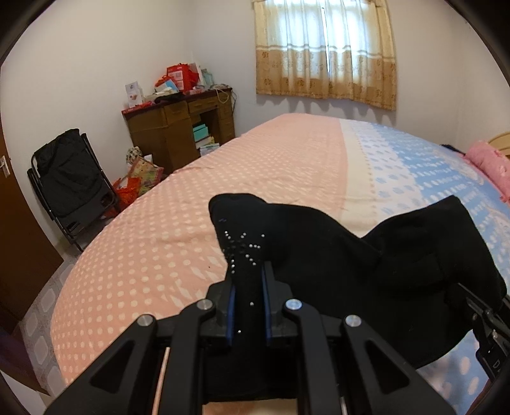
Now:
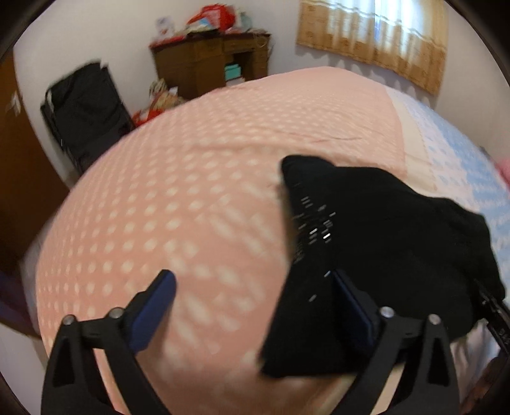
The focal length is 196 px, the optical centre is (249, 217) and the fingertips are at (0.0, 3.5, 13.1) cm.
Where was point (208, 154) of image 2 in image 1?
[167, 246]
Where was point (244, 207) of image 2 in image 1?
[192, 285]
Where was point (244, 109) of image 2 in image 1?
[195, 196]
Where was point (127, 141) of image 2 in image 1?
[110, 230]
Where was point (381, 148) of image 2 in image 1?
[318, 203]
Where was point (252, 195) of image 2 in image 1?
[197, 276]
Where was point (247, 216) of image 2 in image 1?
[193, 292]
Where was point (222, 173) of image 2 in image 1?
[177, 261]
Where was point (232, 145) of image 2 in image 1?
[184, 237]
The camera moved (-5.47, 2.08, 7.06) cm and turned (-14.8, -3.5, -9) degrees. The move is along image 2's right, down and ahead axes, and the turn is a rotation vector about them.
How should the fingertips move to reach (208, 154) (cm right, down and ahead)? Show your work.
In image 1: (167, 246)
Lens distortion: too large to triangulate
Depth by eye ≈ 18.8 cm
Right of the camera ≈ -4.1 cm
Down from the camera ≈ -6.4 cm
Offset = (right, down, depth) - fingertips = (-4.1, -6.4, 18.8) - (0.0, 3.5, 13.1) = (-4.1, -9.9, 5.7) cm
Between the fingers? no
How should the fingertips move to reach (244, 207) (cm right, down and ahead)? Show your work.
In image 1: (192, 285)
Lens distortion: too large to triangulate
Depth by eye ≈ 14.8 cm
Right of the camera = (x - centre x) * depth / focal length = (244 - 249) * 14.8 / 196 = -0.4 cm
Down from the camera = (y - centre y) * depth / focal length = (207 - 217) * 14.8 / 196 = -0.8 cm
Offset = (right, down, depth) - fingertips = (-0.4, -0.8, 14.8) - (0.0, 3.5, 13.1) = (-0.4, -4.3, 1.7) cm
Between the fingers? no
